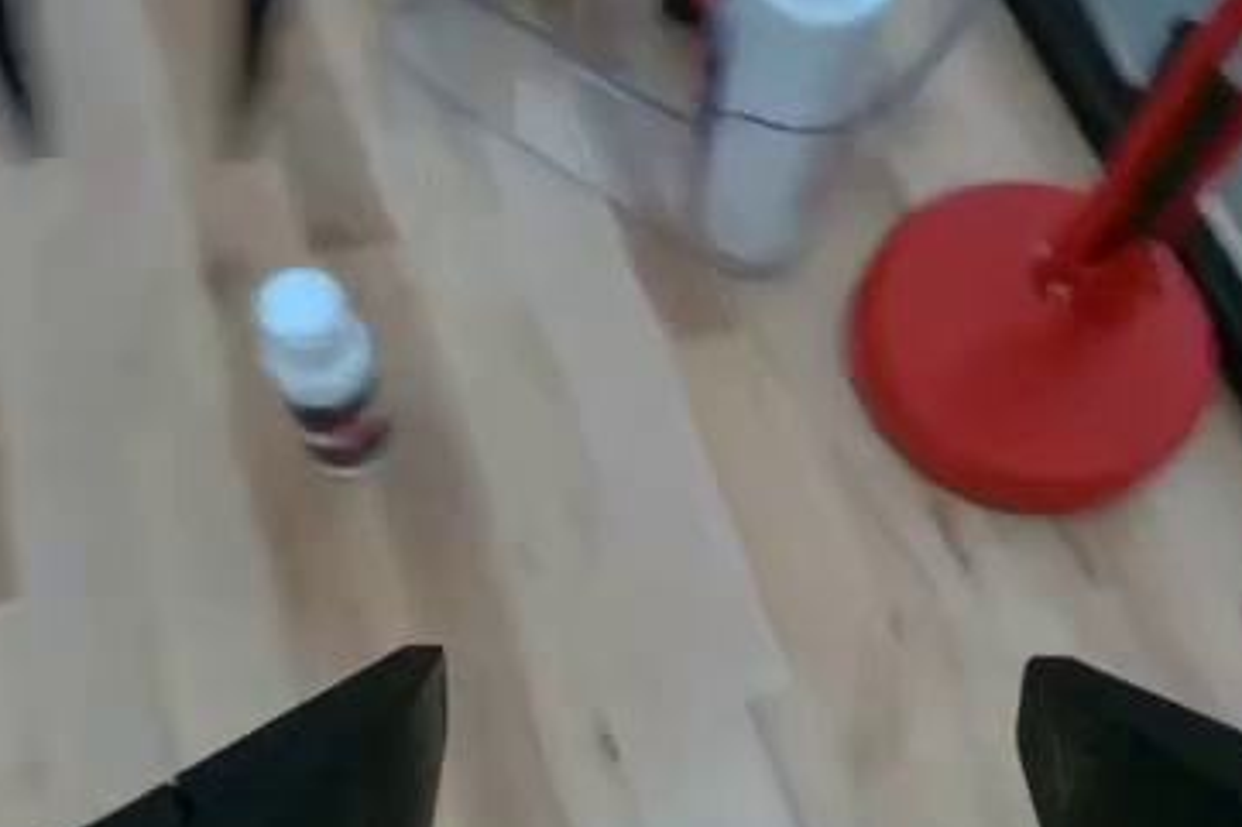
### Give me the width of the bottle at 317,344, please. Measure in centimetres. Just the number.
3.3

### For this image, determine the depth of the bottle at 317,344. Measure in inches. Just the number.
13.7

